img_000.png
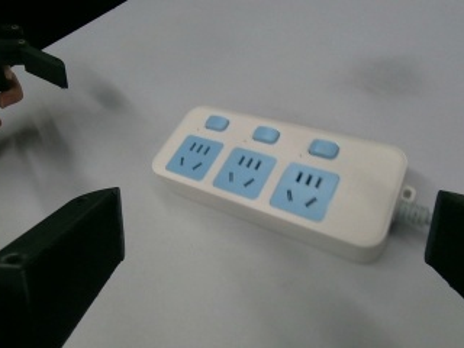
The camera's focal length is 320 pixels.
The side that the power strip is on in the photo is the right.
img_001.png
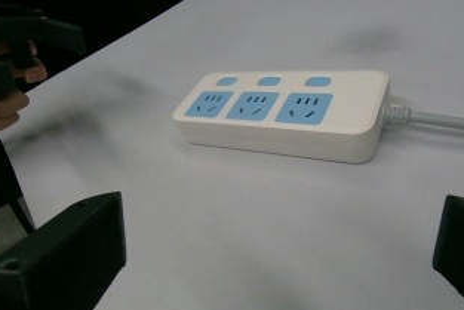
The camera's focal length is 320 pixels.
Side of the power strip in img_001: right.
